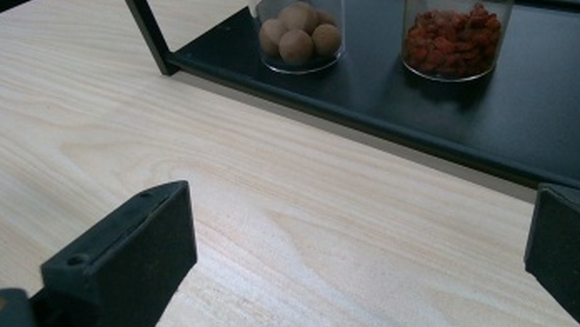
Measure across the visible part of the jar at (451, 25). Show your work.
Actual size: about 6.0 cm
Edges: (404, 25), (505, 25)
Apparent size = 505 - 404 = 101 px
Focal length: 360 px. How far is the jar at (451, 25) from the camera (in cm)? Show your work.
Depth = focal length * actual size / apparent size = 360 * 6.0 / 101 = 21.4 cm
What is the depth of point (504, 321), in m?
0.141
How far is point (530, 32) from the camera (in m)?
0.268
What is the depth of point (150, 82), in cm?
28.0
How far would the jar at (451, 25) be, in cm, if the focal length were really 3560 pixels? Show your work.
Depth = focal length * actual size / apparent size = 3560 * 6.0 / 101 = 211.5 cm
